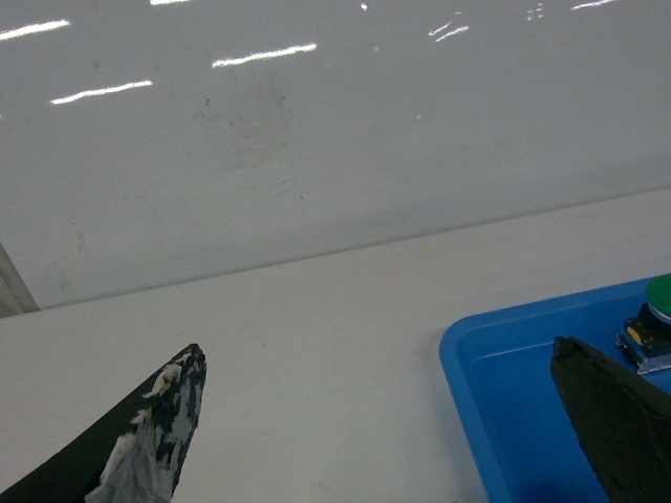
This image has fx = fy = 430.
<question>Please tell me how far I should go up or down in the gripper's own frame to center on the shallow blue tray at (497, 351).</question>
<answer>The up/down offset of the shallow blue tray at (497, 351) from the tool axis, in the tool frame, is 6.8 inches down.</answer>
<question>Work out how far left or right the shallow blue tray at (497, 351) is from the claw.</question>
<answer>For the shallow blue tray at (497, 351): 4.7 inches to the right.</answer>
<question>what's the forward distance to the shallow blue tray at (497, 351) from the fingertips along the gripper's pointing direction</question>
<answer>About 7.4 inches along the axis.</answer>
